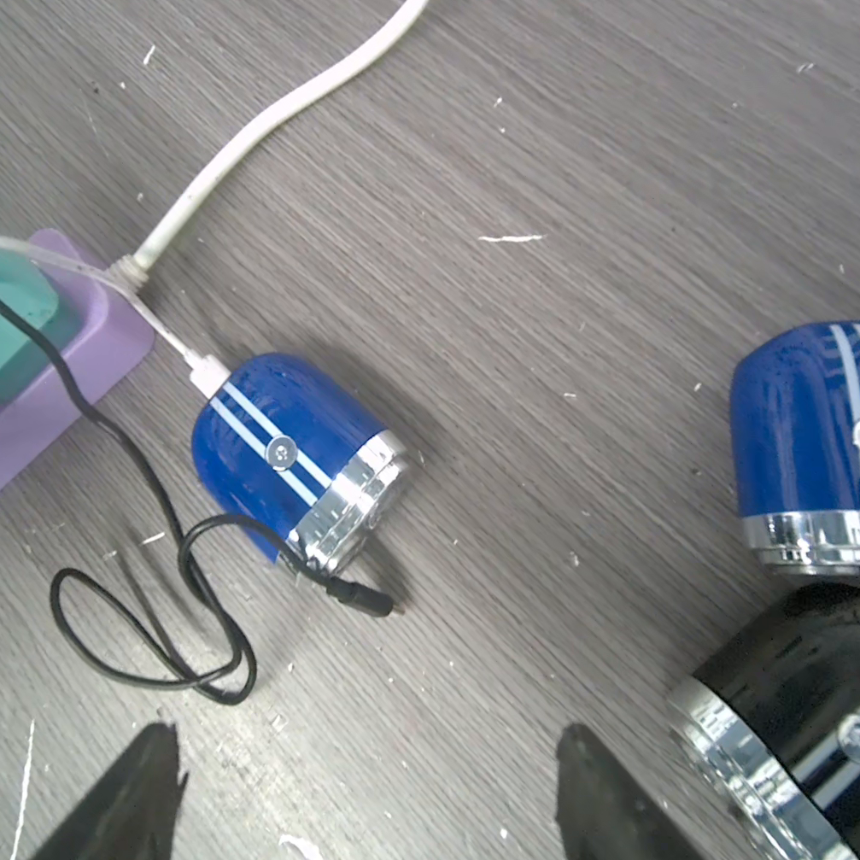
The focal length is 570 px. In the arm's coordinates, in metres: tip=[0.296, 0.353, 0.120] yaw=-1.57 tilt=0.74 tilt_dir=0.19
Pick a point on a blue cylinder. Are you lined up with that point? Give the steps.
Blue cylinder: pixel (851, 467)
Going straight down, the gripper lands at: (442, 668)
Error right in the picture: about 0.115 m
Error up in the picture: about 0.055 m
Picture right, in the arm's axes = (cos(yaw), sin(yaw)) = (cos(-1.57), sin(-1.57)) = (0.001, -1.000)
Picture up, in the arm's axes = (-sin(yaw), cos(yaw)) = (1.000, 0.001)
Move = error right * picture right + error up * picture up = 0.115 * (0.001, -1.000) + 0.055 * (1.000, 0.001) = (0.055, -0.115) m
Target = tip + move = (0.296, 0.353) + (0.055, -0.115) = (0.351, 0.238) m
Length of the move = sqrt(0.055^2 + (-0.115)^2) = 0.127 m
Lined up (within 0.02 m)? 0.127 >= 0.02, so no
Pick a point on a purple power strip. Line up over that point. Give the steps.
Purple power strip: pixel (110, 342)
Going straight down, the gripper lands at: (442, 668)
Error right in the picture: about -0.119 m
Error up in the picture: about 0.104 m
Picture right, in the arm's axes = (cos(yaw), sin(yaw)) = (cos(-1.57), sin(-1.57)) = (0.001, -1.000)
Picture up, in the arm's axes = (-sin(yaw), cos(yaw)) = (1.000, 0.001)
Move = error right * picture right + error up * picture up = -0.119 * (0.001, -1.000) + 0.104 * (1.000, 0.001) = (0.104, 0.119) m
Target = tip + move = (0.296, 0.353) + (0.104, 0.119) = (0.400, 0.472) m
Length of the move = sqrt(0.104^2 + 0.119^2) = 0.158 m
Lined up already (within 0.02 m)? 0.158 >= 0.02, so no
